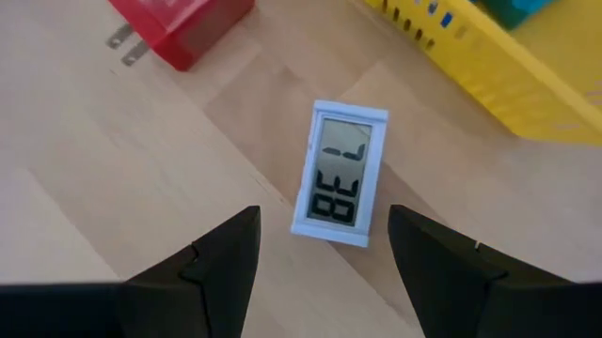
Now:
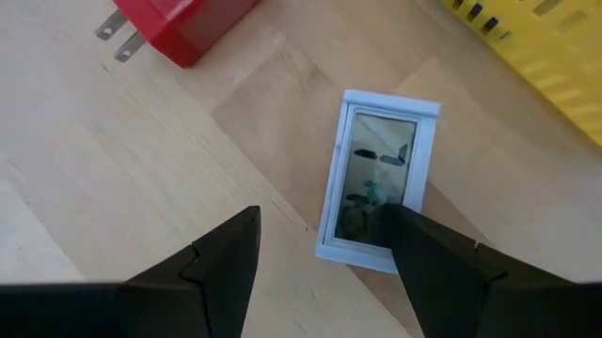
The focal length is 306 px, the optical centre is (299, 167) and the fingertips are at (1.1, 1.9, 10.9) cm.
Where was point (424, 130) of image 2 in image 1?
[377, 132]
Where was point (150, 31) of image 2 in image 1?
[153, 40]
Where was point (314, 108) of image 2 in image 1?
[288, 103]
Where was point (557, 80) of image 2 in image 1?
[479, 87]
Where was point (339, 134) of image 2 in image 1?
[310, 136]
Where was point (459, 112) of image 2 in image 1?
[404, 106]
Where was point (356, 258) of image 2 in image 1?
[329, 234]
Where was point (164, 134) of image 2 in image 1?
[164, 127]
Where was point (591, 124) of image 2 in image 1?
[508, 120]
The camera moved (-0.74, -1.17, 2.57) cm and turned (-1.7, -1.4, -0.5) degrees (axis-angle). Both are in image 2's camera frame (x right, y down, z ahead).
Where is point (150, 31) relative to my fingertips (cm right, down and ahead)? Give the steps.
In image 1: (153, 40)
Lens distortion: small
With the camera's turn undone = (153, 40) rotated by (1.7, 1.4, 0.5) degrees = (161, 29)
Shift in x = 161 - 150 = 11 px
Pixels from centre = 161 - 299 = -138 px
Depth = (focal length * move right - pixels from centre * move ahead) / shift = (306 * (-0.74) - (-138) * 2.57) / 11 = (-226.44 - (-354.66)) / 11 = 128.22 / 11 = 11.7 cm
Right of the camera = (x - centre x) * depth / focal length = (150 - 299) * 11.7 / 306 = -5.7 cm
Down from the camera = (y - centre y) * depth / focal length = (31 - 167) * 11.7 / 306 = -5.2 cm
Offset = (right, down, depth) - fingertips = (-5.7, -5.2, 11.7) - (1.1, 1.9, 10.9) = (-6.8, -7.1, 0.8) cm
Between the fingers? no
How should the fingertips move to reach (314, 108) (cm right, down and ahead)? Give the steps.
In image 1: (288, 103)
Lens distortion: small
With the camera's turn undone = (288, 103) rotated by (1.7, 1.4, 0.5) degrees = (296, 93)
Shift in x = 296 - 314 = -18 px
Pixels from centre = 296 - 299 = -3 px
Depth = (focal length * move right - pixels from centre * move ahead) / shift = (306 * (-0.74) - (-3) * 2.57) / (-18) = (-226.44 - (-7.71)) / (-18) = -218.73 / (-18) = 12.2 cm
Right of the camera = (x - centre x) * depth / focal length = (314 - 299) * 12.2 / 306 = 0.6 cm
Down from the camera = (y - centre y) * depth / focal length = (108 - 167) * 12.2 / 306 = -2.4 cm
Offset = (right, down, depth) - fingertips = (0.6, -2.4, 12.2) - (1.1, 1.9, 10.9) = (-0.5, -4.3, 1.3) cm
Between the fingers? no
